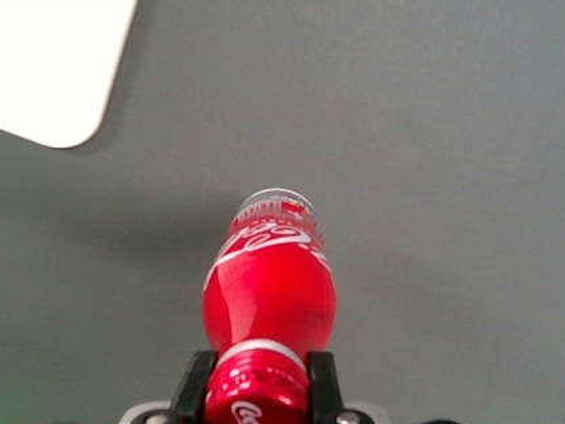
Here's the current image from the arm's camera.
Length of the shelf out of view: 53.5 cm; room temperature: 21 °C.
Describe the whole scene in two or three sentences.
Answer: A gripper with black jaws holds a red Coca-Cola bottle by its cap end, at the bottom of the view. Behind it is a plain grey surface with soft shadows. Part of a white object with a rounded corner shows at the top left.
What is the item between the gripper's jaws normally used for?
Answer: Holding a drink
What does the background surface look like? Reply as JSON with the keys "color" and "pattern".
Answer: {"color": "grey", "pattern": "plain"}
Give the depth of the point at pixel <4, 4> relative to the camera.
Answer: Around 362 mm
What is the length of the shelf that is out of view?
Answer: The shelf is 53.5 cm long.
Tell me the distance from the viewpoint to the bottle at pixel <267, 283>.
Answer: Around 167 mm
